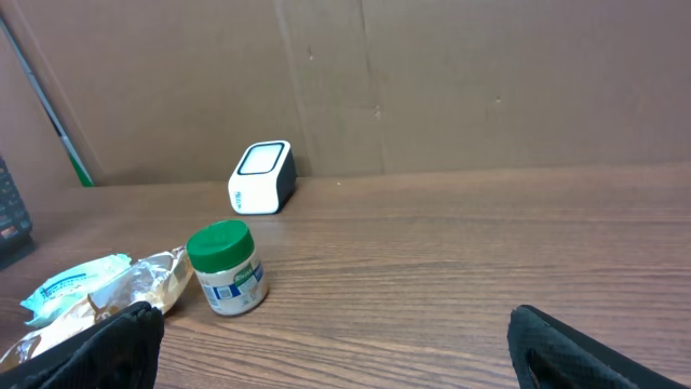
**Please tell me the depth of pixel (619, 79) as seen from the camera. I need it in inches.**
approximately 18.7 inches

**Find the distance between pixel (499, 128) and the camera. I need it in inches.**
approximately 21.7 inches

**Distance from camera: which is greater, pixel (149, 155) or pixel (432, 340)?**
pixel (149, 155)

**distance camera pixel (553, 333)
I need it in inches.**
approximately 3.0 inches

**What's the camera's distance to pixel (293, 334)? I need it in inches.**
approximately 13.3 inches

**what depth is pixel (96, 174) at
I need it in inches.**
approximately 37.3 inches

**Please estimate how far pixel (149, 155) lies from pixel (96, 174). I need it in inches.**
approximately 9.1 inches

